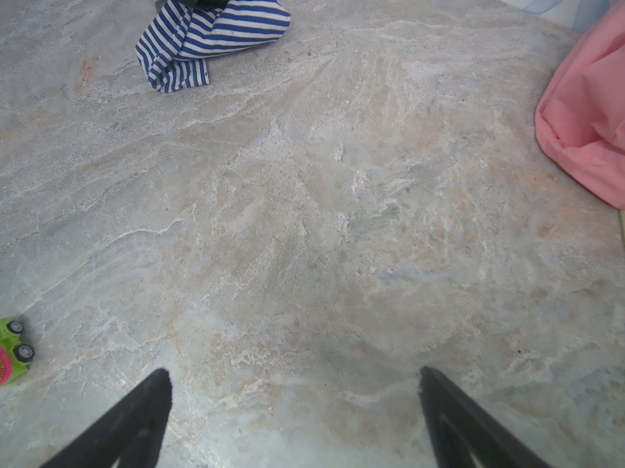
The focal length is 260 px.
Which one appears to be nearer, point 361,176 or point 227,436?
point 227,436

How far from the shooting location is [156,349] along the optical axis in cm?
21.5

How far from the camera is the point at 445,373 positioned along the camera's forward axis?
22.4cm

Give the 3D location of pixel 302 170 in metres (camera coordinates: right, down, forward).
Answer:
(-0.012, -0.063, 0.276)

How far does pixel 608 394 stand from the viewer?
0.227m

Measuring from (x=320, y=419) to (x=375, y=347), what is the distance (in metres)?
0.068

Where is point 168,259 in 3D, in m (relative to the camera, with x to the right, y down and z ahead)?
(-0.135, 0.023, 0.239)

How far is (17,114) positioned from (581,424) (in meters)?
0.610

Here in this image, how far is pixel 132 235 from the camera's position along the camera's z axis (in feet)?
0.800

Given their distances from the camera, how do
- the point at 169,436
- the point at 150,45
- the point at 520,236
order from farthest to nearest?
the point at 150,45, the point at 520,236, the point at 169,436

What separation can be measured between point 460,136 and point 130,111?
371 millimetres

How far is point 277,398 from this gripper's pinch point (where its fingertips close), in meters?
0.139

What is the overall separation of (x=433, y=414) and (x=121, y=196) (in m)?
0.300

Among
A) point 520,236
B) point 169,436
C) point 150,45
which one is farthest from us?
point 150,45

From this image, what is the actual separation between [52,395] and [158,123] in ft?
0.837

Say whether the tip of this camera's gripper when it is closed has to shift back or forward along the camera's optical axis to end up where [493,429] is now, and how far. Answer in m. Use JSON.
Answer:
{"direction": "back", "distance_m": 0.028}

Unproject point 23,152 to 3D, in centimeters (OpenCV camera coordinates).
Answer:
(-31.0, -8.3, 26.4)

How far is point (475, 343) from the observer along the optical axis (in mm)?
233

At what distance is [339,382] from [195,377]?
0.385 feet

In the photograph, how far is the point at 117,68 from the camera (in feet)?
1.000

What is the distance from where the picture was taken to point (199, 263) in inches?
9.44

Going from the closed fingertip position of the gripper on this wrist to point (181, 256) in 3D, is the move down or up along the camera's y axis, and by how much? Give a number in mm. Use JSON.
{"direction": "up", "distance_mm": 30}

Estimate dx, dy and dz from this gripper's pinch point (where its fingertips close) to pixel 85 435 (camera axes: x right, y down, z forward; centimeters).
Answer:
(-5.0, -0.3, -3.2)

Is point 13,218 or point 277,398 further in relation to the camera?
point 13,218

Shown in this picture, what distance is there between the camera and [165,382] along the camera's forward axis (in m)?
0.088

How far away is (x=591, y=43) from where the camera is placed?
29.3 centimetres

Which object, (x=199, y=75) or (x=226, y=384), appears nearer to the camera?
(x=226, y=384)
